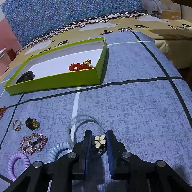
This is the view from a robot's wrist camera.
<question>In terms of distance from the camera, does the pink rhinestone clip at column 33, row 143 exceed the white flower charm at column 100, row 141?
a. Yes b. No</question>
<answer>a</answer>
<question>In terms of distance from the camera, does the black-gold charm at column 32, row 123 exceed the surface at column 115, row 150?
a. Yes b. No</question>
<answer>a</answer>
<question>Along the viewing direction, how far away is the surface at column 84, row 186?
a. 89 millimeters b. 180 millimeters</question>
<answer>a</answer>
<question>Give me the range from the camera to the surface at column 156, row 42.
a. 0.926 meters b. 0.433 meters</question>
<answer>b</answer>
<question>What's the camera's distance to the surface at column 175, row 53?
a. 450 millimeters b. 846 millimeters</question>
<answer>a</answer>
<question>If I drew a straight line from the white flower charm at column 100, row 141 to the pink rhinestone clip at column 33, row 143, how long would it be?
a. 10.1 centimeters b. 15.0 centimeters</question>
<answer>a</answer>
